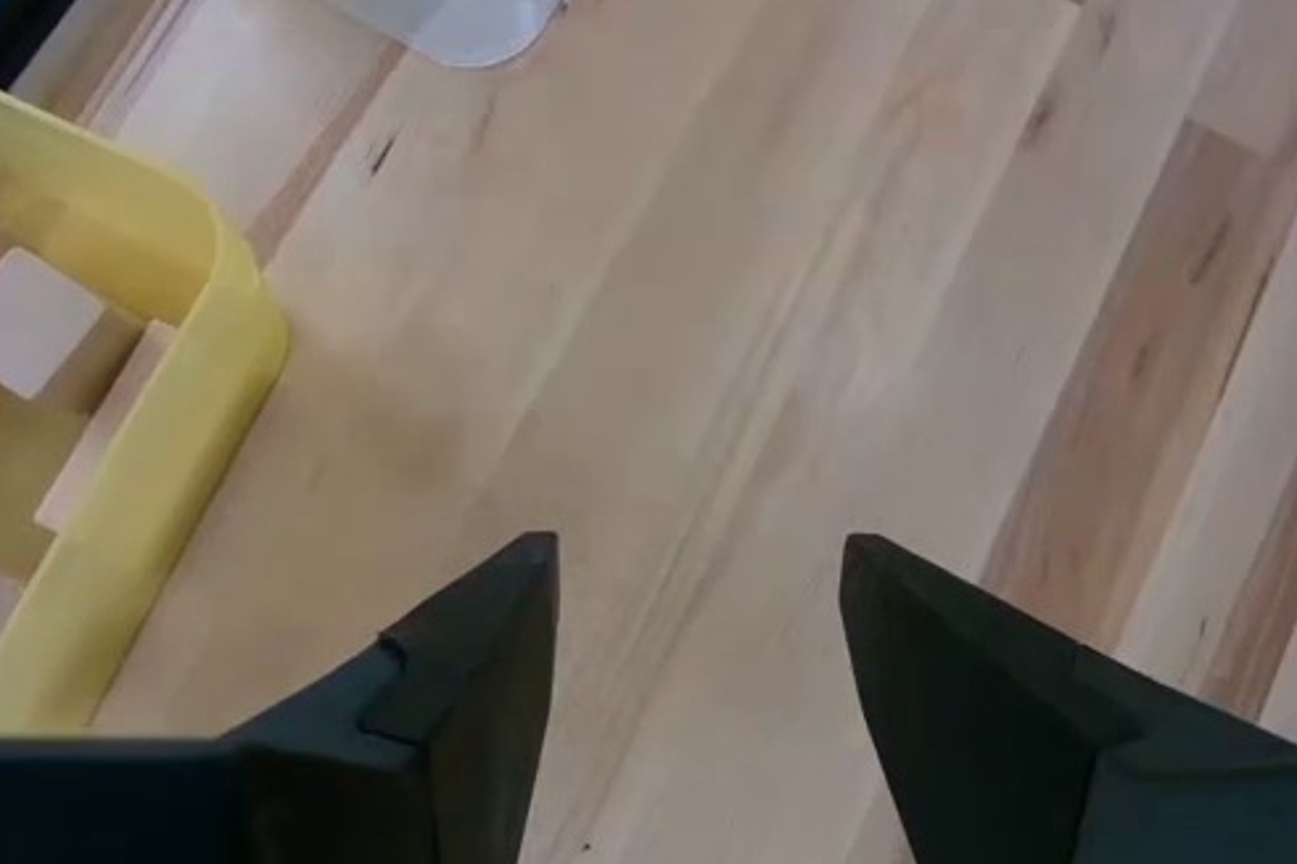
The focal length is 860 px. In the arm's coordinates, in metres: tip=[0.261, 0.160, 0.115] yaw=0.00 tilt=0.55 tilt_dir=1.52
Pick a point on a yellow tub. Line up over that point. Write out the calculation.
Yellow tub: at (130, 231)
Going straight down, the gripper lands at: (663, 589)
Gap right in the picture ~ -0.150 m
Gap up in the picture ~ 0.100 m
Picture right, in the arm's axes = (cos(yaw), sin(yaw)) = (cos(0.00), sin(0.00)) = (1.000, 0.000)
Picture up, in the arm's axes = (-sin(yaw), cos(yaw)) = (0.000, 1.000)
Move = gap right * picture right + gap up * picture up = -0.150 * (1.000, 0.000) + 0.100 * (0.000, 1.000) = (-0.150, 0.100) m
Goal = tip + move = (0.261, 0.160) + (-0.150, 0.100) = (0.111, 0.260) m
Length of the move = sqrt((-0.150)**2 + 0.100**2) = 0.180 m
Lined up already (within 0.02 m)? 0.180 >= 0.02, so no
